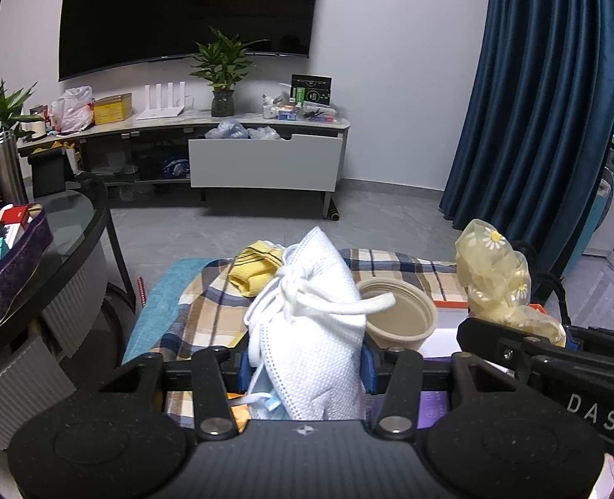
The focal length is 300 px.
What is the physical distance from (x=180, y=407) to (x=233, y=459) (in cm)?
22.3

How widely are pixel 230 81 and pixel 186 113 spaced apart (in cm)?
25.1

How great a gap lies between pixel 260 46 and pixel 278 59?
11.2cm

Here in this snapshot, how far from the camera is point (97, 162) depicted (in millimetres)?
1051

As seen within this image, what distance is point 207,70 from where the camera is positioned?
95.3cm

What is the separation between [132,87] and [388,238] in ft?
4.274

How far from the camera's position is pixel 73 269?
0.327m

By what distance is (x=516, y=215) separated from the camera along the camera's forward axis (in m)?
0.868

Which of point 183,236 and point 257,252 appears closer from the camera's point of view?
point 257,252

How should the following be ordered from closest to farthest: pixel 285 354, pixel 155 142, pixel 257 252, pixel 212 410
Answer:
1. pixel 212 410
2. pixel 285 354
3. pixel 257 252
4. pixel 155 142

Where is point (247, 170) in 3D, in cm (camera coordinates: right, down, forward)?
(-19.9, -27.1, 100.2)

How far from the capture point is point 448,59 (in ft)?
3.496

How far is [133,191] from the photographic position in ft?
3.897

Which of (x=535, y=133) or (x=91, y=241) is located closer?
(x=91, y=241)

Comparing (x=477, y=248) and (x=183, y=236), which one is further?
(x=183, y=236)

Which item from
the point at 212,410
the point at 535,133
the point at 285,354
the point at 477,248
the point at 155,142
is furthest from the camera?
the point at 155,142

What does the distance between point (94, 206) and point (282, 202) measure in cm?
92.1

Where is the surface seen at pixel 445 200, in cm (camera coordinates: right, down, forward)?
(67.5, -24.6, 136.8)

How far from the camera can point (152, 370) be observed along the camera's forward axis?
0.264 feet

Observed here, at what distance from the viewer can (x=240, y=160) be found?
0.979m

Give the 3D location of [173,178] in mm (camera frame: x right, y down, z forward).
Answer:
(-509, -278, 1070)

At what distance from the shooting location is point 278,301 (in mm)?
121

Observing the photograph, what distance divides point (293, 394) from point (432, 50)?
1.440m
